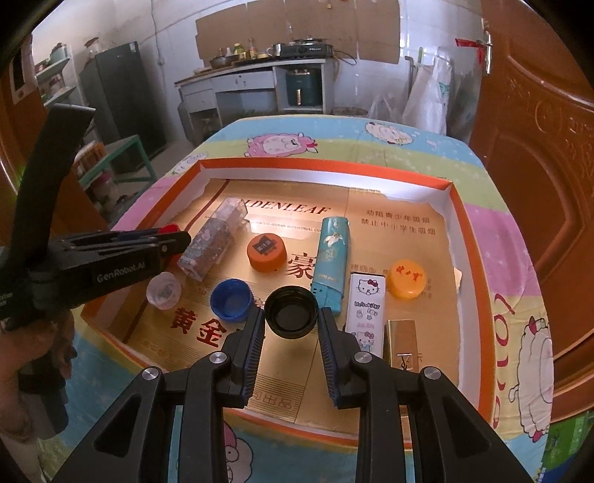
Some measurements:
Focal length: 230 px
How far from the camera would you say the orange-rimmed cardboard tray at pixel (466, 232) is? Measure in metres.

About 0.152 metres.

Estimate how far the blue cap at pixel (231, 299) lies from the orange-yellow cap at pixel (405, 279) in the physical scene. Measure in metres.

About 0.123 metres.

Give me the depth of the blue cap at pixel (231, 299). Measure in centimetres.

About 15.4 centimetres.

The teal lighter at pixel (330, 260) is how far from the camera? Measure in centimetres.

About 16.1 centimetres.

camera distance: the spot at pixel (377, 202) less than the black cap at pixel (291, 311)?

Nope.

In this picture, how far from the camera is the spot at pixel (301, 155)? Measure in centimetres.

About 30.3 centimetres.

